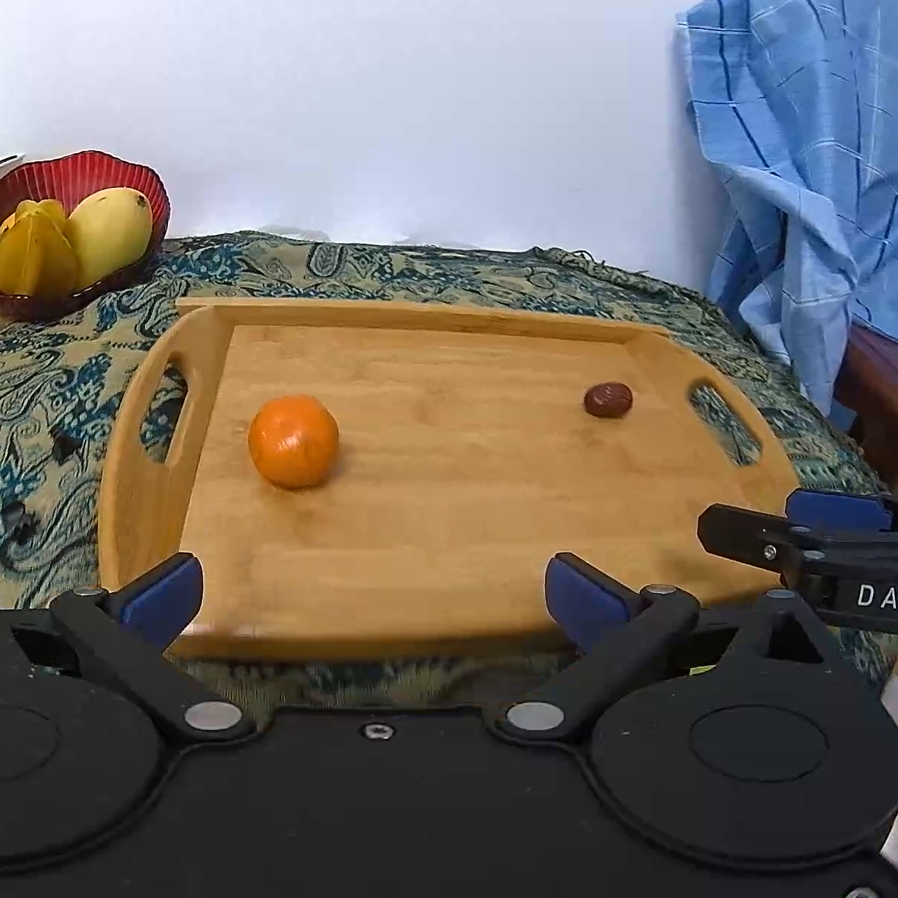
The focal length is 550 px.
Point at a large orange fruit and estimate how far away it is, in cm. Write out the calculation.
Position in the image: (292, 429)
Endpoints: (293, 395), (293, 488)
Apparent size = 488 − 395 = 93 px
Actual size ≈ 4.2 cm
Distance from the camera = focal length × actual size / apparent size = 550 × 4.2 / 93 = 24.8 cm
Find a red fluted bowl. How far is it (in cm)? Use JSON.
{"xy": [75, 177], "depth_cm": 48.2}
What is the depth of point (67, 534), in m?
0.226
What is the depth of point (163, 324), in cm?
38.0
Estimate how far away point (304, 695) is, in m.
0.186
